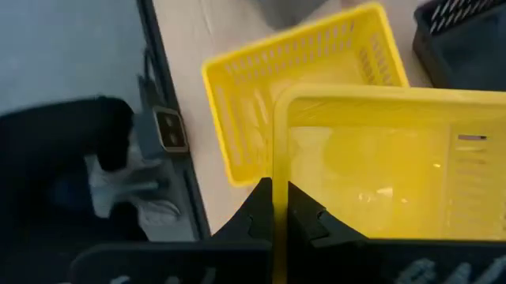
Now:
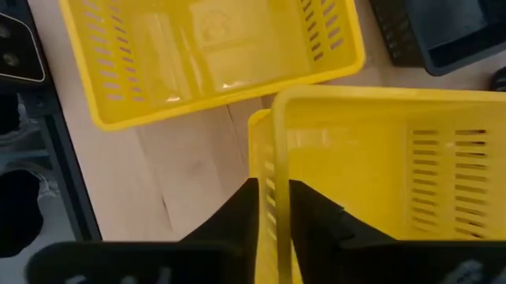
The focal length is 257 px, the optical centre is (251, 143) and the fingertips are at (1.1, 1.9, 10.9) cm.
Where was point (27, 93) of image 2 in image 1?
[176, 160]
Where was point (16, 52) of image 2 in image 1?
[175, 133]
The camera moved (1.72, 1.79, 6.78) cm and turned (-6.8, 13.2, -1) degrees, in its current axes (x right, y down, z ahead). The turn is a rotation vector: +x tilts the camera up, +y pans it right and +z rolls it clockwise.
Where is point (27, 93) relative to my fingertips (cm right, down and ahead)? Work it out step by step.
Same point in image 1: (176, 160)
Lens distortion: small
With the camera's turn undone = (176, 160) rotated by (6.8, -13.2, 1) degrees = (106, 127)
Shift in x = 106 - 27 = 79 px
Pixels from centre = 106 - 251 = -145 px
Depth = (focal length · move right - pixels from centre · move ahead) / shift = (257 · 1.72 - (-145) · 6.78) / 79 = (442.04 - (-983.1)) / 79 = 1425.14 / 79 = 18.0 cm
Right of the camera ≈ -16.0 cm
Down from the camera ≈ -3.6 cm
Offset = (right, down, depth) - fingertips = (-16.0, -3.6, 18.0) - (1.1, 1.9, 10.9) = (-17.1, -5.5, 7.1) cm
Would closing now pinch that exact spot? no
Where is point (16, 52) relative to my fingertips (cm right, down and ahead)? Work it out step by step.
Same point in image 1: (175, 133)
Lens distortion: small
With the camera's turn undone = (175, 133) rotated by (6.8, -13.2, 1) degrees = (103, 97)
Shift in x = 103 - 16 = 87 px
Pixels from centre = 103 - 251 = -148 px
Depth = (focal length · move right - pixels from centre · move ahead) / shift = (257 · 1.72 - (-148) · 6.78) / 87 = (442.04 - (-1003.44)) / 87 = 1445.48 / 87 = 16.6 cm
Right of the camera ≈ -15.4 cm
Down from the camera ≈ -6.0 cm
Offset = (right, down, depth) - fingertips = (-15.4, -6.0, 16.6) - (1.1, 1.9, 10.9) = (-16.5, -7.9, 5.7) cm
Would closing now pinch that exact spot? no
